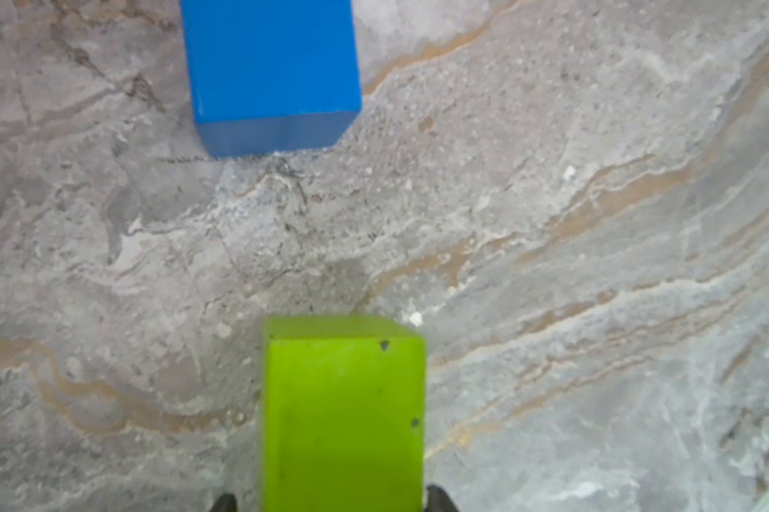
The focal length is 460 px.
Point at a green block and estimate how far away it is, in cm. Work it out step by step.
Pixel: (345, 366)
Endpoints: (263, 482), (422, 483)
Size in pixels = √((422 − 263)² + (483 − 482)²) = 159 px
True size ≈ 3.0 cm
Depth = focal length × true size ÷ size in pixels = 460 × 3.0 ÷ 159 = 8.7 cm
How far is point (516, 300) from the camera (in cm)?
12.4
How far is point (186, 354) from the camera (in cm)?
10.8
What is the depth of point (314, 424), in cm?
8.6
